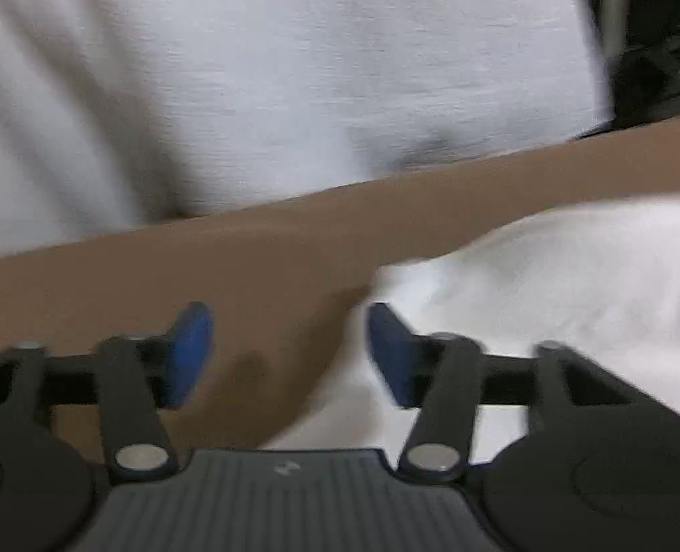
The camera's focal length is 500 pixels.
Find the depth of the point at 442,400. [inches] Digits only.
3.3
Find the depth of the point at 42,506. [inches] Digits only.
1.9
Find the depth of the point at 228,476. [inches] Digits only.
2.4
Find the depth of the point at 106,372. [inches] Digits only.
3.5
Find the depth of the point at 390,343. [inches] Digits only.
5.0
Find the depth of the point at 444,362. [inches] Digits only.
4.0
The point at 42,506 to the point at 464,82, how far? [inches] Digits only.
17.3
